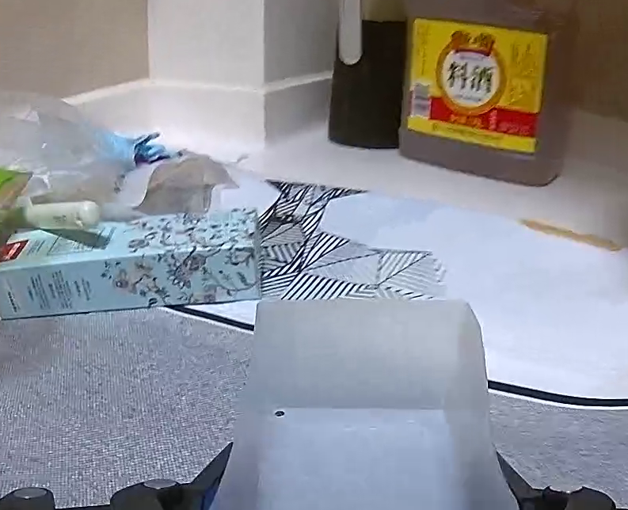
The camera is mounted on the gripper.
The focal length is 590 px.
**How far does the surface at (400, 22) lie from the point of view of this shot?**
In camera coordinates, the surface at (400, 22) has a depth of 49.8 centimetres.

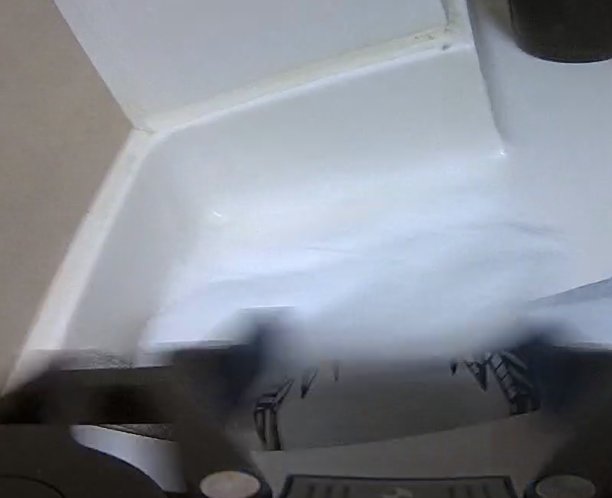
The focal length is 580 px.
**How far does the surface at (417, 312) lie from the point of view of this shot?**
In camera coordinates, the surface at (417, 312) has a depth of 18.9 centimetres.

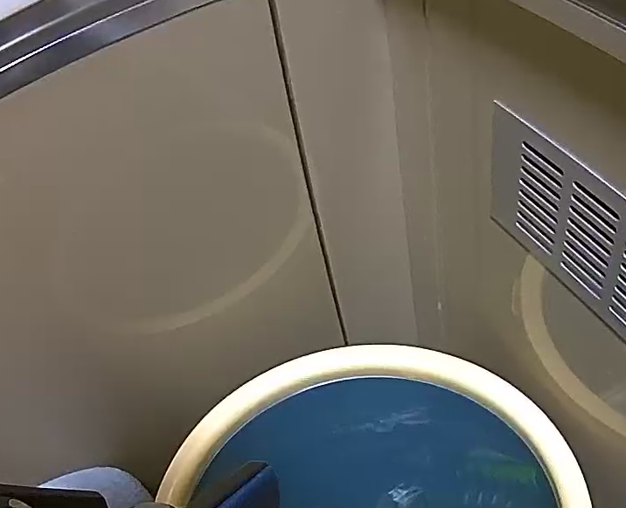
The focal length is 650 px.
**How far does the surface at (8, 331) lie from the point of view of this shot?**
In camera coordinates, the surface at (8, 331) has a depth of 39.4 centimetres.

